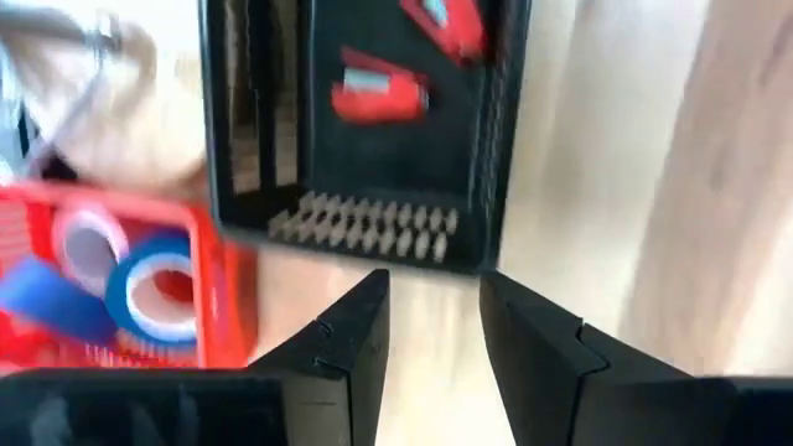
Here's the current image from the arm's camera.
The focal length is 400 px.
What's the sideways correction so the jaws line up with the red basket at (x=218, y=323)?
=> 0.094 metres to the left.
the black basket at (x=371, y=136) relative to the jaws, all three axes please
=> 0.023 metres to the left / 0.031 metres up / 0.091 metres forward.
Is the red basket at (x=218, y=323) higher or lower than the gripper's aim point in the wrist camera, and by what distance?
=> 0.049 metres down.
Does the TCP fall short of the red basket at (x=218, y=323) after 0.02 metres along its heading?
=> Yes.
